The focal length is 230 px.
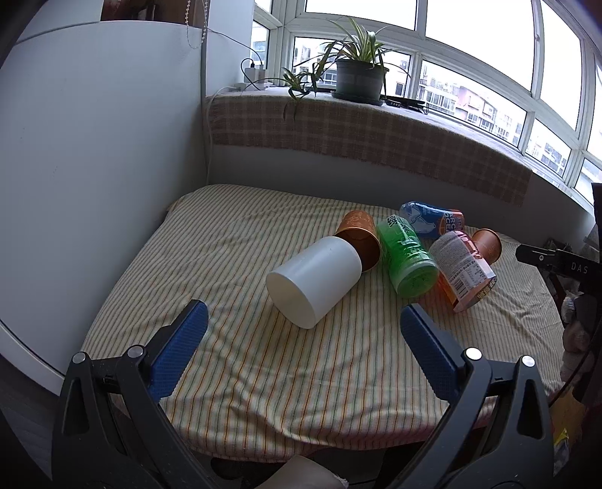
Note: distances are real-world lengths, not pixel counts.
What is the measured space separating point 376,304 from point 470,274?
131mm

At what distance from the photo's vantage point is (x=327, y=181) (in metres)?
0.560

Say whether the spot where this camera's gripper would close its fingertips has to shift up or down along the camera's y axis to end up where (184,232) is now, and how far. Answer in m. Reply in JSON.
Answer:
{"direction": "up", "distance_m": 0.045}

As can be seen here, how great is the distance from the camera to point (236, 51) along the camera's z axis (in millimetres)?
507

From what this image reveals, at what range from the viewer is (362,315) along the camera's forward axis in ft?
0.868

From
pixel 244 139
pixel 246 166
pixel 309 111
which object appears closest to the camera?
pixel 309 111

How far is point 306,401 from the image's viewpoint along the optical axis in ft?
0.589

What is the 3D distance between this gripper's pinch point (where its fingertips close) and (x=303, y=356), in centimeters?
12.6

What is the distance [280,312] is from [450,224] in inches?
13.02

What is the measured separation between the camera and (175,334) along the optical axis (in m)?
0.076

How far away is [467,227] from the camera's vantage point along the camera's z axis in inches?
17.24

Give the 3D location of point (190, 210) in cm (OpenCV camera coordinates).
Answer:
(-21.3, -5.3, 40.6)

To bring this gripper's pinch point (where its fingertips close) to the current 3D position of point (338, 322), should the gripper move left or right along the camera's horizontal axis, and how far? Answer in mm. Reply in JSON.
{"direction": "right", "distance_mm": 43}

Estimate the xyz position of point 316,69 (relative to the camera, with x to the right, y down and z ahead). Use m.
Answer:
(0.032, -0.361, 0.401)

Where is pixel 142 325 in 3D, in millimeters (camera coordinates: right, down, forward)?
(-189, 103, 213)

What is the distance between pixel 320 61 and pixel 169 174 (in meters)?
0.411

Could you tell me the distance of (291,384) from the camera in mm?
195

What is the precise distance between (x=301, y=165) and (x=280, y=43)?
0.869 meters

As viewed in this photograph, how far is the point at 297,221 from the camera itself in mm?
403

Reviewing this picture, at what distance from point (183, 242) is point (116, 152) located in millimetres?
199

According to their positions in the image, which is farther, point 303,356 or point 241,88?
point 241,88

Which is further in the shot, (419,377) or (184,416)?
(419,377)

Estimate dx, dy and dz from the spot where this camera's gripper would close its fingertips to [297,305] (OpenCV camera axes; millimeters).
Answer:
(-5, 33, 97)

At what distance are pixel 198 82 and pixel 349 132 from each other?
389 mm

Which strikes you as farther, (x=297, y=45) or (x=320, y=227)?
(x=297, y=45)

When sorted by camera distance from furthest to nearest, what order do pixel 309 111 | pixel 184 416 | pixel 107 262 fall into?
pixel 309 111 → pixel 107 262 → pixel 184 416

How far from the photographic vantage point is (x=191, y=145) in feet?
1.614
